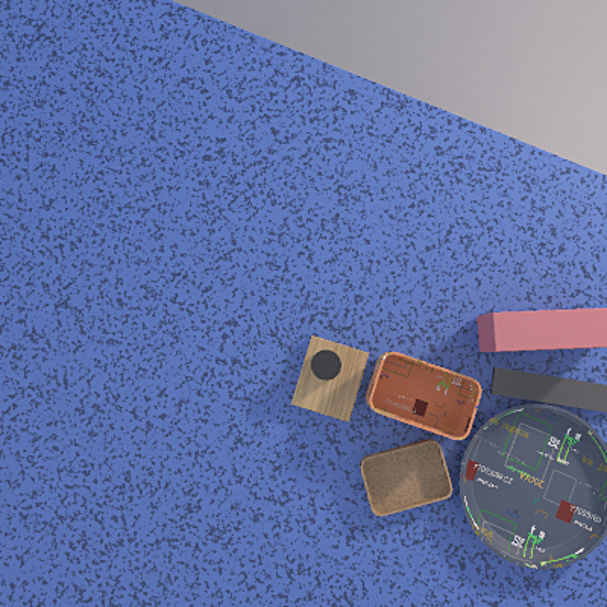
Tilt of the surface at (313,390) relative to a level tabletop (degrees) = 0 degrees
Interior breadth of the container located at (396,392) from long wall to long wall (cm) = 6 centimeters
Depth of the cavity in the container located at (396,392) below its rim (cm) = 4 centimeters
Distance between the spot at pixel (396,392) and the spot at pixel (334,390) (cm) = 7 centimeters
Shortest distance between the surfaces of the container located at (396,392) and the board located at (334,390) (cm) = 1 centimeter
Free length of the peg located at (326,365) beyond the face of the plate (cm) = 2 centimeters
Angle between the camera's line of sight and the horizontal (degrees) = 86 degrees
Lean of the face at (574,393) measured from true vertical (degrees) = 90 degrees
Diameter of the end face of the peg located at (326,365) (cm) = 3 centimeters
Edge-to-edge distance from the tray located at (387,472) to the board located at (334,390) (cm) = 4 centimeters
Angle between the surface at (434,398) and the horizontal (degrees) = 0 degrees
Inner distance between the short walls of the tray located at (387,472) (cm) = 8 centimeters
